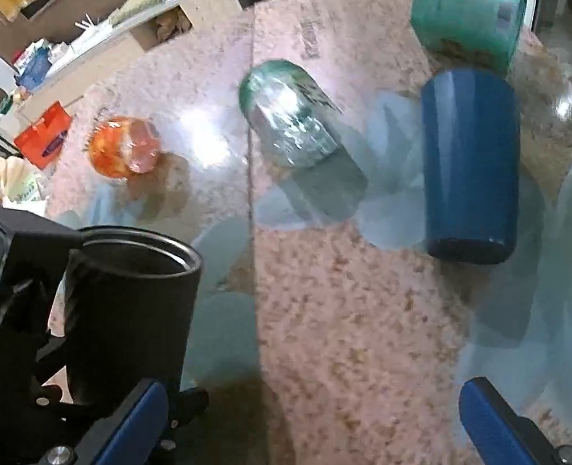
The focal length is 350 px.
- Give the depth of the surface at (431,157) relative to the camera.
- Close to 19.8 cm.
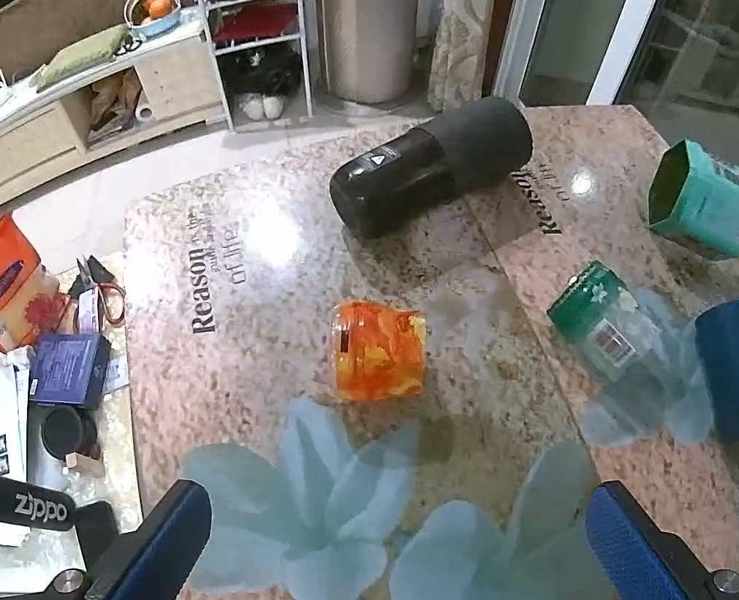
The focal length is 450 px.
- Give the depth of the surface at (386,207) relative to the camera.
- Close to 33.7 cm.
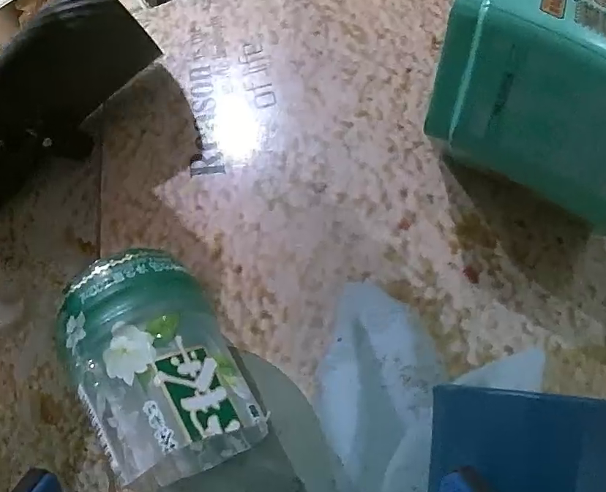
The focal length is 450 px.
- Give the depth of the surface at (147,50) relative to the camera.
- Close to 21.1 cm.
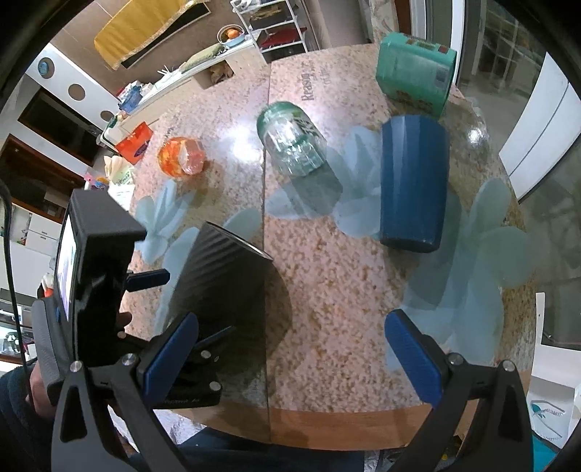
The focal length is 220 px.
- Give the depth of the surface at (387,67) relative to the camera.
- Close to 17.8 cm.
